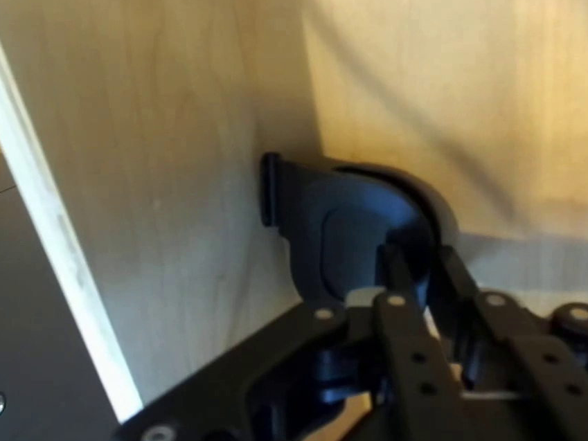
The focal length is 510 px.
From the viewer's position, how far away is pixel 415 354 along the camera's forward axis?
0.10 m

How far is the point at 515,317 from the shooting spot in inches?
4.62

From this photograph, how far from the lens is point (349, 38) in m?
0.16

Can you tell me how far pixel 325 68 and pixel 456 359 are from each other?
100 mm

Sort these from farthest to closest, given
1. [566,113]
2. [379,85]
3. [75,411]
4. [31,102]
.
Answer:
[75,411] > [379,85] > [566,113] > [31,102]

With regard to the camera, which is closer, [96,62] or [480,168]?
[96,62]

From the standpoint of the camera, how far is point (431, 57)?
15.1 cm

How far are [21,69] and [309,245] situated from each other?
0.350ft

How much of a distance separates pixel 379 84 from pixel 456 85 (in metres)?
0.02

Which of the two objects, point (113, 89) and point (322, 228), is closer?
point (113, 89)

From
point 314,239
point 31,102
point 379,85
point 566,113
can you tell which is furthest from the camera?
point 314,239

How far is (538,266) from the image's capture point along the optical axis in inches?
6.46

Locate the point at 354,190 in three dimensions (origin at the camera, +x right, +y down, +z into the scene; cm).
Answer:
(2.0, -1.0, 16.8)

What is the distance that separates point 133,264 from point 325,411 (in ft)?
0.21

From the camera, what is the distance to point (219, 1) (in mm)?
166

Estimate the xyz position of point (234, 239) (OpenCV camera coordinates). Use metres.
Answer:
(-0.021, 0.007, 0.179)

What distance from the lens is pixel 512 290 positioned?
17.2cm

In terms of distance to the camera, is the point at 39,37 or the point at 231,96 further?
the point at 231,96

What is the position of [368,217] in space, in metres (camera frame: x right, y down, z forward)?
(0.025, -0.001, 0.168)

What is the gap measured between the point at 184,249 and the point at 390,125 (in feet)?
0.25

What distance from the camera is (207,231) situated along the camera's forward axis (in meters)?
0.17

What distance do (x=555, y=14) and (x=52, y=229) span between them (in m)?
0.14

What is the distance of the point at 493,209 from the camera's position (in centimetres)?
16.3
